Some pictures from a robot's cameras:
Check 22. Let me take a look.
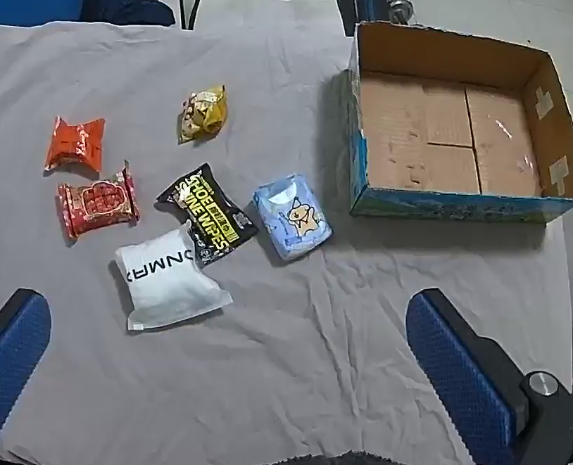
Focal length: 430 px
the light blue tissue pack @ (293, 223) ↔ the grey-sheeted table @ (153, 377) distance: 27 centimeters
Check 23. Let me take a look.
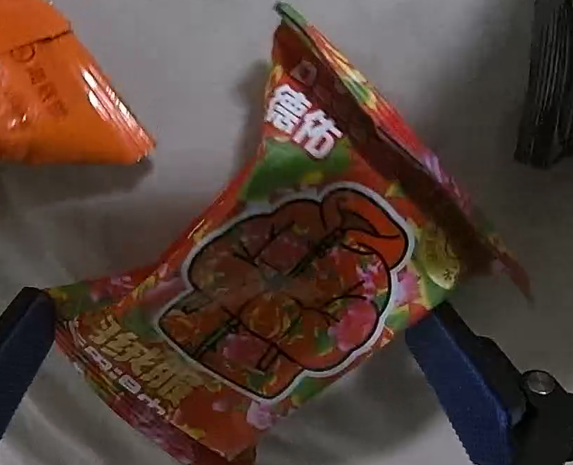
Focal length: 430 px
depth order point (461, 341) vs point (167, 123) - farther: Point (167, 123)
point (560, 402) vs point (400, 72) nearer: Point (560, 402)
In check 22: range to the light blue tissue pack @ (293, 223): 56 centimeters
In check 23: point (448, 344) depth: 10 centimeters
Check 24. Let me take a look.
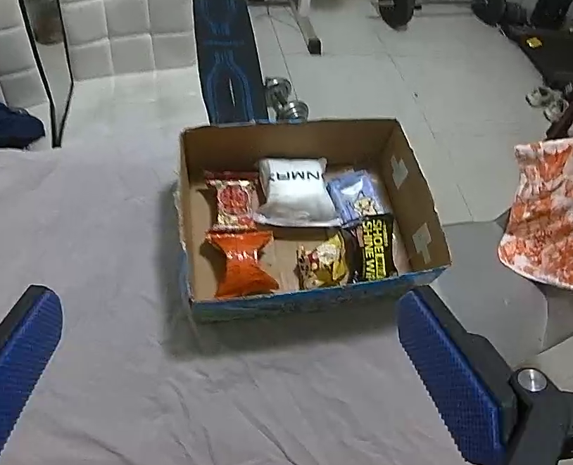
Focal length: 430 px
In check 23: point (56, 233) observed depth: 14 centimeters
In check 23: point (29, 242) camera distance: 14 centimeters
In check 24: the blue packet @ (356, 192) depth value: 66 centimeters
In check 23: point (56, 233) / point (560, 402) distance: 16 centimeters
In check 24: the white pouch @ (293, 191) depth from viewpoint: 62 centimeters
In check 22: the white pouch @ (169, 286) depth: 51 centimeters
